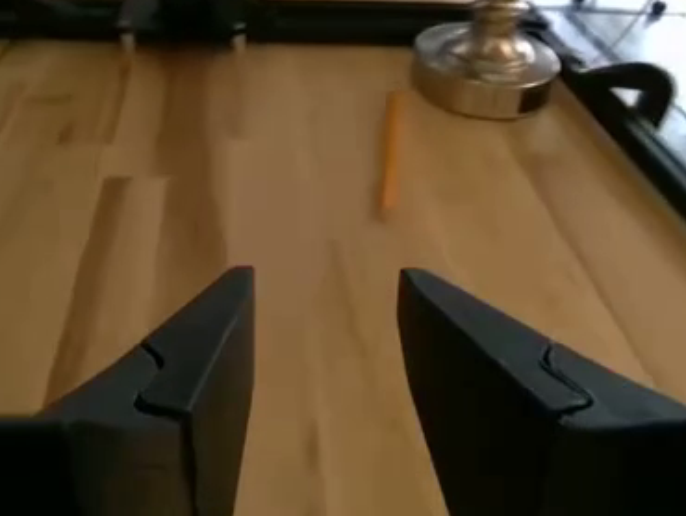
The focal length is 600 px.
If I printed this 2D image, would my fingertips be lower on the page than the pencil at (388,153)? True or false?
True.

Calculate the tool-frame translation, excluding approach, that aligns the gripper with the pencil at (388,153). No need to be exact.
Right: 7 centimetres / down: 8 centimetres.

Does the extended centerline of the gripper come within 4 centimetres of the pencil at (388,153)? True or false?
False.

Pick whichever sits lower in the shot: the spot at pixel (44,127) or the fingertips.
The fingertips.

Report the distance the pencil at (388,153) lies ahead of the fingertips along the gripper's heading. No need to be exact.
34 centimetres.

